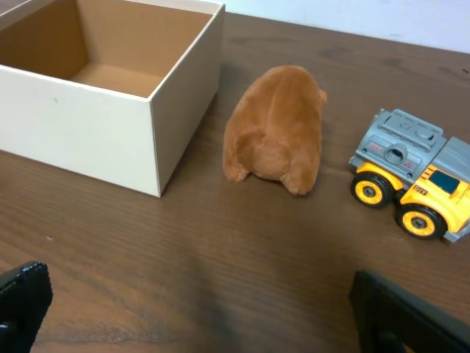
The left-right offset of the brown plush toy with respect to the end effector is 0.06 m right.
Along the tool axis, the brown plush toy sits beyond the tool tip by 0.17 m.
